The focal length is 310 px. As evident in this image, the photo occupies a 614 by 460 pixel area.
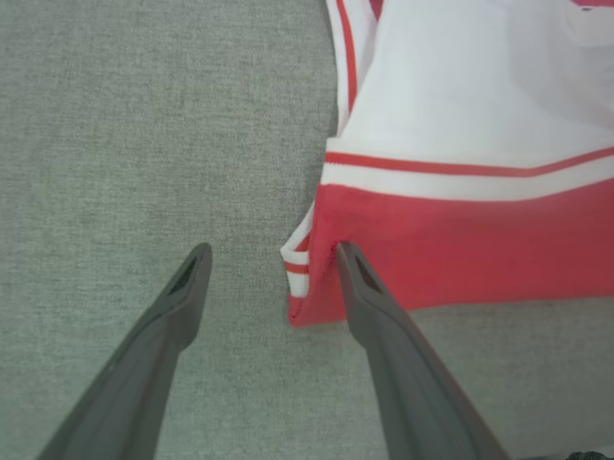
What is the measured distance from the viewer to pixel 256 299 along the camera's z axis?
4.48 inches

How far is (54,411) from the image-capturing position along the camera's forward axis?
3.70 inches

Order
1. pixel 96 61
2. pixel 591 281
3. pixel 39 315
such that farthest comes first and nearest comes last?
pixel 591 281 → pixel 96 61 → pixel 39 315

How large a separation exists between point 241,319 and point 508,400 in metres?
0.116

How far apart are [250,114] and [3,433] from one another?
0.487ft

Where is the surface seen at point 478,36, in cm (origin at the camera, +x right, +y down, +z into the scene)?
(8.0, -9.1, 15.4)

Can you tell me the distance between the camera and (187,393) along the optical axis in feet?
0.343

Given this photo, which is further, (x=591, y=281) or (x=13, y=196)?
(x=591, y=281)

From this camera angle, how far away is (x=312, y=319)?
115 millimetres

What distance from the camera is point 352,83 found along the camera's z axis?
13.4 centimetres

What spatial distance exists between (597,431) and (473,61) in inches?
6.82

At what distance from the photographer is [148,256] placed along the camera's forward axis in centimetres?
10.8

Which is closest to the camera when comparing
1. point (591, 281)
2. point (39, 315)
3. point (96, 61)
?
point (39, 315)

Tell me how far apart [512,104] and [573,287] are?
0.086 metres

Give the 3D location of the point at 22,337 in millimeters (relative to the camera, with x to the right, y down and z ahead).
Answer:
(-100, 38, 95)

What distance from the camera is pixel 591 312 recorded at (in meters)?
0.144

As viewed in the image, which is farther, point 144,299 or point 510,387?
point 510,387

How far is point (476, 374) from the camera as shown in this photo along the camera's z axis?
5.13 inches

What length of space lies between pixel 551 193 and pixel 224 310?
0.480 feet

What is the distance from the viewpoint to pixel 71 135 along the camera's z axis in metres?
0.110

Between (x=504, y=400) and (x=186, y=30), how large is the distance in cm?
20.4

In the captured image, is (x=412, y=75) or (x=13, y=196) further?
(x=412, y=75)

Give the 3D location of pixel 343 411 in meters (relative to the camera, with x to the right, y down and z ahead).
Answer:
(0.014, 0.068, 0.115)
